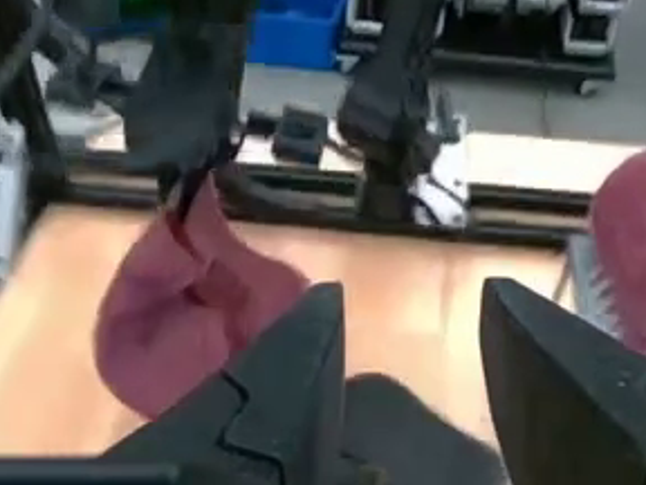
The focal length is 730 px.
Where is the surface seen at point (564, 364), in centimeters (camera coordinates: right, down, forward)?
(2.5, 1.3, 7.6)

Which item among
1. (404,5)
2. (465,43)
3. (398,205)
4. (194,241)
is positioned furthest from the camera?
(465,43)

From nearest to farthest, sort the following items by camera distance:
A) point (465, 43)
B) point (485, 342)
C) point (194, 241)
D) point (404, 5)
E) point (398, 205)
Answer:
point (485, 342), point (194, 241), point (404, 5), point (398, 205), point (465, 43)

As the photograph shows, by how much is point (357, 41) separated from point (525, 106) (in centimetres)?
60.0

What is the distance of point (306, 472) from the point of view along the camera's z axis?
0.069 metres

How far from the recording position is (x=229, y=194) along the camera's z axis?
75.3 centimetres

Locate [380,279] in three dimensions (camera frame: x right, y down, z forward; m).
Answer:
(0.057, 0.035, 0.713)

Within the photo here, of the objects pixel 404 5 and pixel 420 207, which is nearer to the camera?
pixel 404 5

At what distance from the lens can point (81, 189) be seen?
78.8 centimetres

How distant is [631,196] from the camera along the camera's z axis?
1.683 feet

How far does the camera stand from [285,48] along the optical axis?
2393 millimetres

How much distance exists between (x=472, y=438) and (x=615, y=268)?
17.8cm

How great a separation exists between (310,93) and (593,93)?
95.7 centimetres

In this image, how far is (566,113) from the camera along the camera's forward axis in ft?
7.541

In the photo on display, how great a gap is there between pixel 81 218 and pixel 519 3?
1849mm

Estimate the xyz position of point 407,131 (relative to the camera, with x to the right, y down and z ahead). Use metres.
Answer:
(0.077, -0.102, 0.653)

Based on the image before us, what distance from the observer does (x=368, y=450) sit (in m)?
0.571

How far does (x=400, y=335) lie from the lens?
666 mm

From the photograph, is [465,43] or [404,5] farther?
[465,43]

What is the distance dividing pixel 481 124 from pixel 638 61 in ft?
2.481

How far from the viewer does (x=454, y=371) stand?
2.097 feet

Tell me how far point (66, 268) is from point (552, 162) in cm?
54.2
